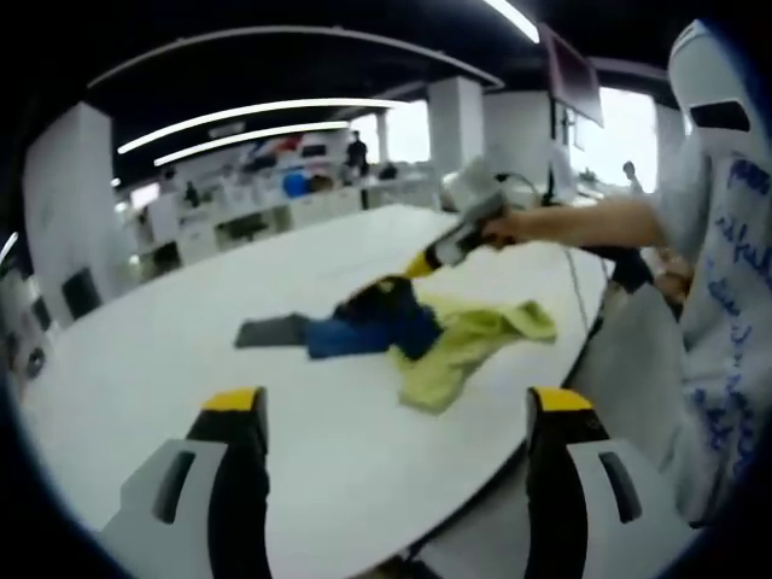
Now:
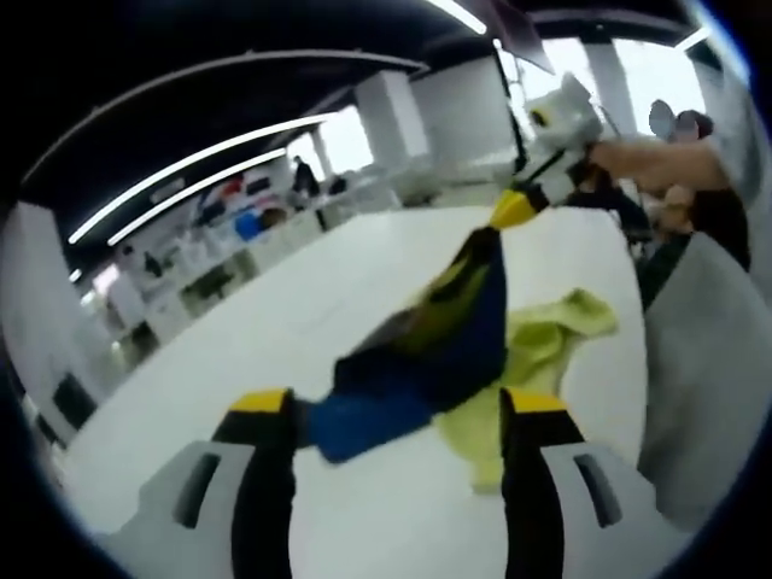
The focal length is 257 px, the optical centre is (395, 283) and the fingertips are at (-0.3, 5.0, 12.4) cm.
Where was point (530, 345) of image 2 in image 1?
[475, 322]
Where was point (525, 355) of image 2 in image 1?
[467, 325]
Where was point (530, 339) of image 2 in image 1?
[477, 319]
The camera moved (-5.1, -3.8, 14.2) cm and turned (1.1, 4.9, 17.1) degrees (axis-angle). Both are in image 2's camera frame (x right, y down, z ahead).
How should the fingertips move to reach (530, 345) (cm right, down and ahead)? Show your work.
In image 1: (475, 322)
Lens distortion: too large to triangulate
Estimated depth ≈ 28.0 cm
Right of the camera ≈ 16.6 cm
Down from the camera ≈ 7.7 cm
From the fingertips = (right, down, depth) − fingertips = (16.6, 7.7, 28.0) − (-0.3, 5.0, 12.4) = (16.9, 2.7, 15.6) cm
Would the fingertips close on that exact spot? no
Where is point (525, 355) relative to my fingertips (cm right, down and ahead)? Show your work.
In image 1: (467, 325)
Lens distortion: too large to triangulate
Estimated depth ≈ 26.5 cm
Right of the camera ≈ 15.2 cm
Down from the camera ≈ 8.4 cm
From the fingertips = (right, down, depth) − fingertips = (15.2, 8.4, 26.5) − (-0.3, 5.0, 12.4) = (15.5, 3.4, 14.1) cm
Would the fingertips close on that exact spot? no
